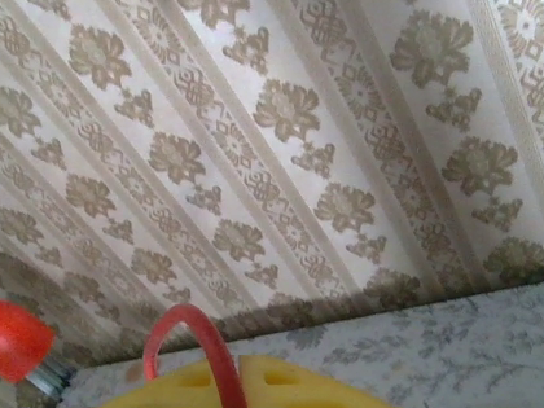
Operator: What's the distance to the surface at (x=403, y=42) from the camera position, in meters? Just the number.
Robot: 0.436
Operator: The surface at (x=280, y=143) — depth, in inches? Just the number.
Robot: 20.5
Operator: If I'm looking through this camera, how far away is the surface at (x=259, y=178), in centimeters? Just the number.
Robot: 55.5
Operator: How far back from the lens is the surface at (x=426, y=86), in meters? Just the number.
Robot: 0.459
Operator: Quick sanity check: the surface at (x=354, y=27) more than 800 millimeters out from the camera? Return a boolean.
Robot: false
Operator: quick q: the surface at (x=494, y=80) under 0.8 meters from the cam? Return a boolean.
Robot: true
